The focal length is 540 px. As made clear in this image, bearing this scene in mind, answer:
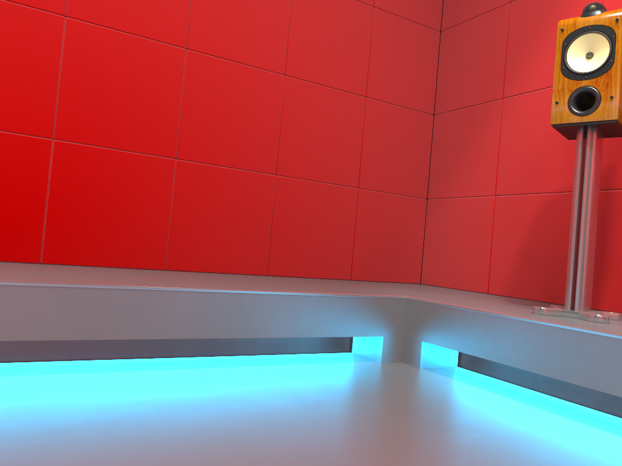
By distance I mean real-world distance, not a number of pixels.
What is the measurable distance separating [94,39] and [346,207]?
1431 millimetres

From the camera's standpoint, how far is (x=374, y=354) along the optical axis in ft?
6.70

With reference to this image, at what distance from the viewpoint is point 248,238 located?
259 centimetres

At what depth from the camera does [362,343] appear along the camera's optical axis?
2.11 metres

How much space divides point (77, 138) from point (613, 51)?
1.99m

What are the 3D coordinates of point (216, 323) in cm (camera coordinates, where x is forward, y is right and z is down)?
(167, -29, 28)

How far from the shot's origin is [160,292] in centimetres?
158

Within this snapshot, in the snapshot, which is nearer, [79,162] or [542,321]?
[542,321]

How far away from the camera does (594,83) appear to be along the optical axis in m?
1.75

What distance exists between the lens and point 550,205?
2461mm

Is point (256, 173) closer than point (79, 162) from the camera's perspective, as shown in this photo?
No

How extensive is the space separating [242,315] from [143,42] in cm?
134

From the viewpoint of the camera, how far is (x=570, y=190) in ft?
7.81

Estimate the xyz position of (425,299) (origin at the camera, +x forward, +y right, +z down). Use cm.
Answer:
(199, 42, 25)

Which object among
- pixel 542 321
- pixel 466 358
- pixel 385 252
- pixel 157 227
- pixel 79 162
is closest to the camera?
pixel 542 321

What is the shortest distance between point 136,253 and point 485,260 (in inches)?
66.9

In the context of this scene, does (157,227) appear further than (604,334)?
Yes

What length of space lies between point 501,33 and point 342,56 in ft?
2.72

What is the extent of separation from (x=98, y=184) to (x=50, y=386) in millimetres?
1087

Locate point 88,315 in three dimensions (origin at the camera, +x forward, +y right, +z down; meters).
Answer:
(1.48, -0.61, 0.23)

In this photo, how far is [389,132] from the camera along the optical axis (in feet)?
9.90

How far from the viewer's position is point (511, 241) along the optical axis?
2.63 metres

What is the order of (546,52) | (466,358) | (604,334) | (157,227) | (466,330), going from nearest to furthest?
(604,334) → (466,330) → (466,358) → (157,227) → (546,52)
